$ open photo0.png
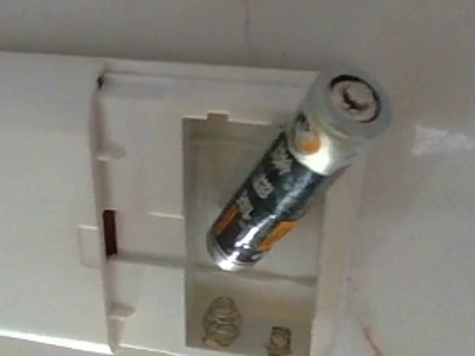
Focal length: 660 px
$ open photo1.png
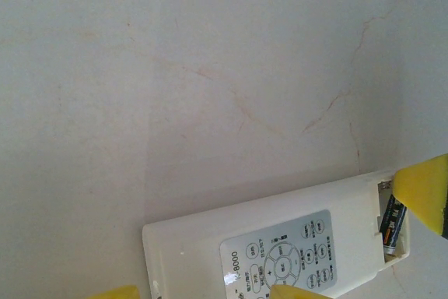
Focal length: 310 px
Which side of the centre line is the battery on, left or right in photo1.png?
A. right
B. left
A

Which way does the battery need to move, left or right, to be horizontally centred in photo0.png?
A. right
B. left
B

